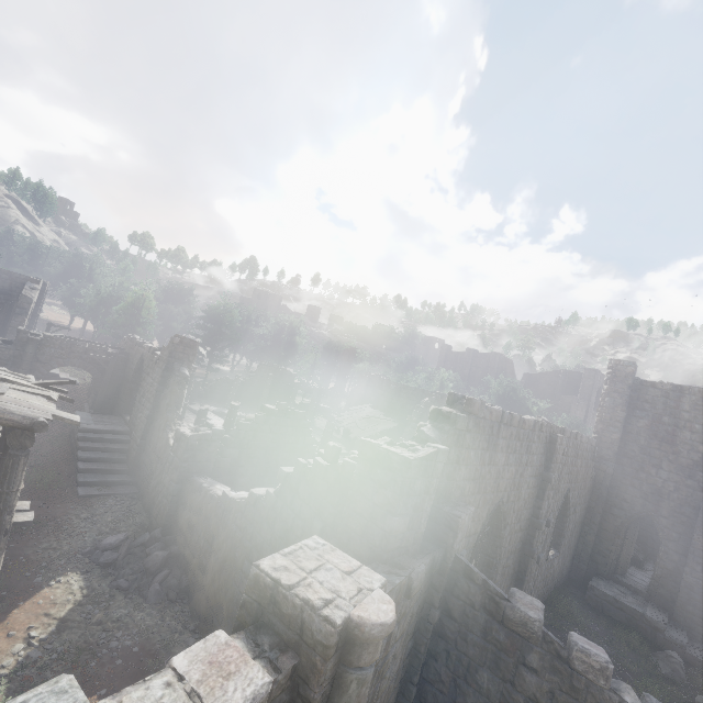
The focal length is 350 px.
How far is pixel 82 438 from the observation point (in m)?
17.9

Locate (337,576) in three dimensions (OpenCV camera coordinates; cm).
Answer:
(-18, 288, 451)

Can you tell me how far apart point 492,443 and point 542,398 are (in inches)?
1921

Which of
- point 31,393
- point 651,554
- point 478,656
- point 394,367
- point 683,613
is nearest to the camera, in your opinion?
point 478,656

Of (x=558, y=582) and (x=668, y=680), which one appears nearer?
(x=668, y=680)

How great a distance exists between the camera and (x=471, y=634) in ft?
24.5

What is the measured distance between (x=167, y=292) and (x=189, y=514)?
58.5 metres

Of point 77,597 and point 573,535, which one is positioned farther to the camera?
point 573,535

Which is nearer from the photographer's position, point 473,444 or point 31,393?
point 473,444

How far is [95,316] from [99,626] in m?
50.2

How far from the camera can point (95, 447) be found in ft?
58.0

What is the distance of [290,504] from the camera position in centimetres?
925

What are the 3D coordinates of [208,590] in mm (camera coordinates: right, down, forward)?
(-4381, 7301, 10742)

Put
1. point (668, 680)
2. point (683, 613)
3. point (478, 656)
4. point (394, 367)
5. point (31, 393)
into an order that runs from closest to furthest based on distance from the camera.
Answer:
point (478, 656) < point (31, 393) < point (668, 680) < point (683, 613) < point (394, 367)

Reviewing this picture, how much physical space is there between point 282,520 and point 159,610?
556cm

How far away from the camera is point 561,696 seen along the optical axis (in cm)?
654

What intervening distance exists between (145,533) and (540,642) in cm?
1310

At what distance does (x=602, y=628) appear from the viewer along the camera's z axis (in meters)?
16.2

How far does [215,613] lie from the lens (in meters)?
10.4

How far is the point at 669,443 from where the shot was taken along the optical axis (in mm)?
19031

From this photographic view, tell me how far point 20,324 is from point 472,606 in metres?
32.6

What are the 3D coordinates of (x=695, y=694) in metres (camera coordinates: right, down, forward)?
(13.10, 13.06, 13.38)

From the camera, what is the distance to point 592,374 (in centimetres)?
4316
